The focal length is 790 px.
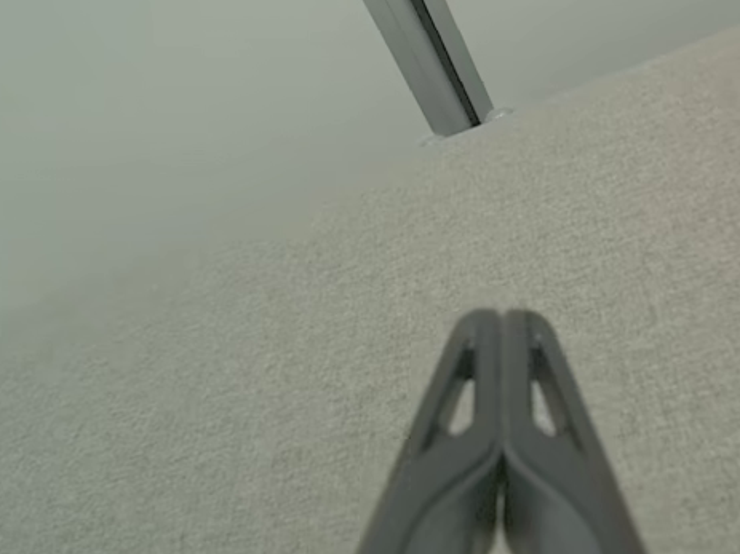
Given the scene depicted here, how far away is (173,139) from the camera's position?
80.0 cm

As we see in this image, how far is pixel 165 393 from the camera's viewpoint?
0.349 m

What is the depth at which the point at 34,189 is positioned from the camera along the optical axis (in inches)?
33.69

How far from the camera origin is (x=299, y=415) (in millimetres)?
290

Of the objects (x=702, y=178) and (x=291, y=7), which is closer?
(x=702, y=178)

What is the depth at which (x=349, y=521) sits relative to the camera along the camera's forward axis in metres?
0.237

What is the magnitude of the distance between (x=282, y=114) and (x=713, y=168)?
0.539m

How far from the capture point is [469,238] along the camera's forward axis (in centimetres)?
33.1

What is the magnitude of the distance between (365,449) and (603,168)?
0.160 m

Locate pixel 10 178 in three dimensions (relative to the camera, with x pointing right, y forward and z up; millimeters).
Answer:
(-354, 853, 99)

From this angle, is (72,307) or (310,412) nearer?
(310,412)

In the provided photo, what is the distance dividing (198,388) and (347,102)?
0.466 m

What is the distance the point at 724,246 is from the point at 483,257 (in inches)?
3.85

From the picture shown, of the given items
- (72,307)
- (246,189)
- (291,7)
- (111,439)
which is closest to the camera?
(111,439)

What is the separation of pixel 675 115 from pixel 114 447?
27.6cm

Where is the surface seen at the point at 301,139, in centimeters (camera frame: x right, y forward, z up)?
(-6.4, 78.1, 13.3)

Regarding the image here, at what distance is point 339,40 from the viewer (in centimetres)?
71.9

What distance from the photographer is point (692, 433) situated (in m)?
0.198

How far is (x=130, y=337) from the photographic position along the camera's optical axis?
1.371 feet

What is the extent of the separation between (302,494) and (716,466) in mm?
130

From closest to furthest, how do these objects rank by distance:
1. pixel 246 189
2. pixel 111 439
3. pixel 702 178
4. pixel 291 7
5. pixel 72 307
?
pixel 702 178
pixel 111 439
pixel 72 307
pixel 291 7
pixel 246 189

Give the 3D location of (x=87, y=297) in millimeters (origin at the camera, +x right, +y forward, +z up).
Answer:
(-168, 508, -13)

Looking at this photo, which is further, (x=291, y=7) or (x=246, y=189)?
(x=246, y=189)
